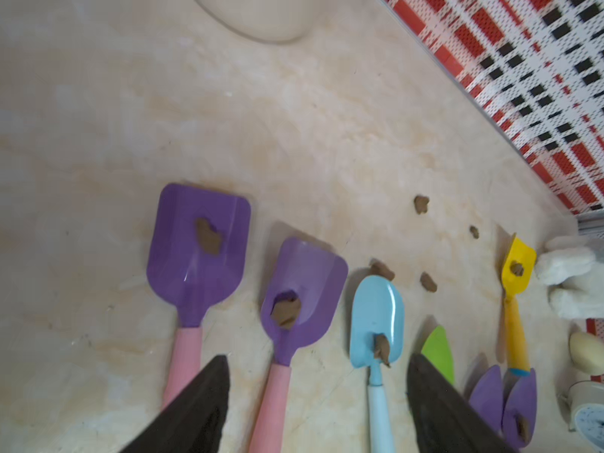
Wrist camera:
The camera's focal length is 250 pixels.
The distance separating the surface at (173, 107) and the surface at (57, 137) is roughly 0.083 m.
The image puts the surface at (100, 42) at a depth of 0.219 m.
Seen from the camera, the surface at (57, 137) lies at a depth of 0.194 m.
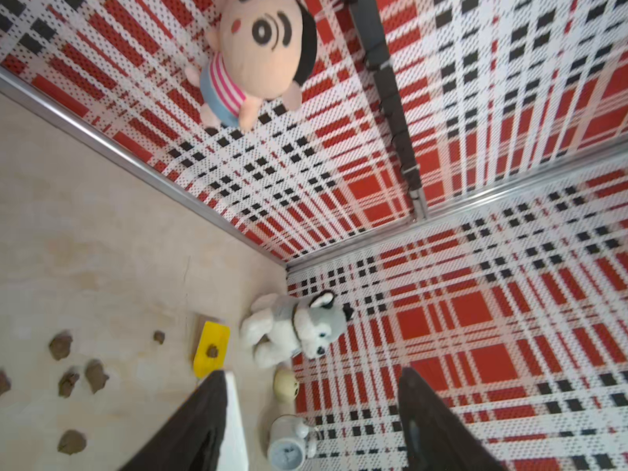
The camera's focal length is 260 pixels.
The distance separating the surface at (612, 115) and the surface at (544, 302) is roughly 0.397 m.
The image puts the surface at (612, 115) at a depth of 0.561 m.
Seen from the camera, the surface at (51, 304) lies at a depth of 0.318 m.
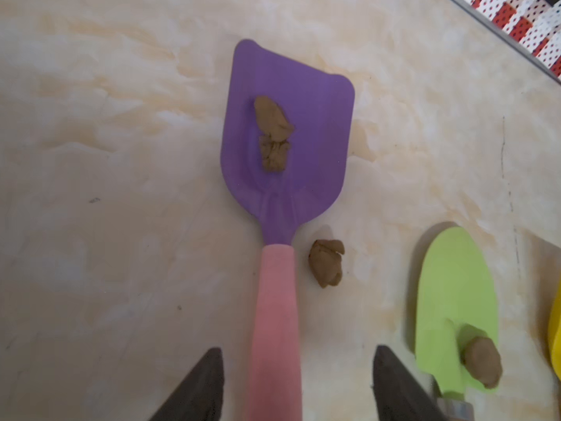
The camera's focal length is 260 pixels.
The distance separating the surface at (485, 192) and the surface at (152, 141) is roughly 0.249 m.
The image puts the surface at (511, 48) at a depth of 0.281 m.
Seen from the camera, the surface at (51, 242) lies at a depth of 0.118 m.
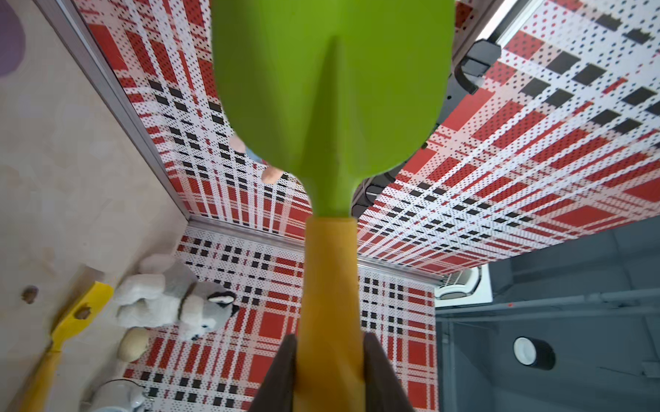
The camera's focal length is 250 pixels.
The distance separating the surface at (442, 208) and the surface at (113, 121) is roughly 0.624 m.
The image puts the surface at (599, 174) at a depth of 0.383 m.
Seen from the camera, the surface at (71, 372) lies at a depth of 0.431 m.
